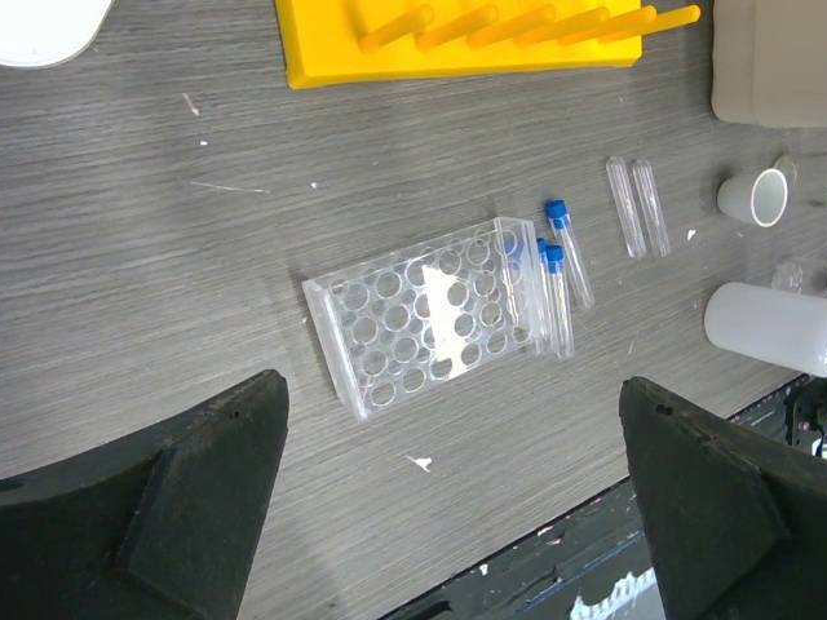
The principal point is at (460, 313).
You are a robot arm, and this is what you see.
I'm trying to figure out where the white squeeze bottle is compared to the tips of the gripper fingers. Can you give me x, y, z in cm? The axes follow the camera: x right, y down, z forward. (25.6, -0.4, 26.3)
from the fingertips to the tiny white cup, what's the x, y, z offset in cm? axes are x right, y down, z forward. (22.6, -10.5, 27.6)
